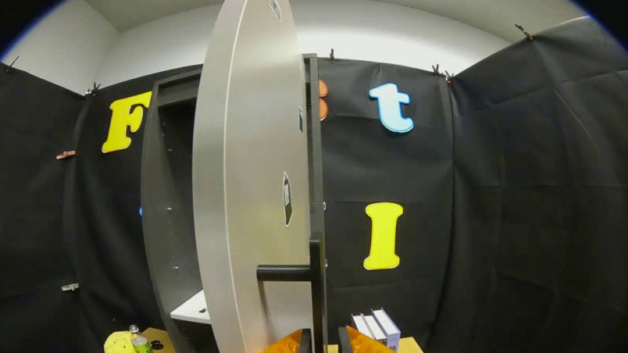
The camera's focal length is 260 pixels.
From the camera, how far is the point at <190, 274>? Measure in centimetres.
The camera is 54.6 centimetres from the point at <190, 274>.
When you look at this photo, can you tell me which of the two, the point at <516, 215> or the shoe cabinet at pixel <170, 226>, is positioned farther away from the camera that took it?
It would be the point at <516, 215>.
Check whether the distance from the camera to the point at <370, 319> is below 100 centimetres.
Yes
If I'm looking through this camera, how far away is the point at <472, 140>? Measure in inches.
It's about 34.9 inches away.
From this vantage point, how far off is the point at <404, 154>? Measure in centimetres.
Somewhere near 96.2 centimetres.
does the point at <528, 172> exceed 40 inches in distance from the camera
No
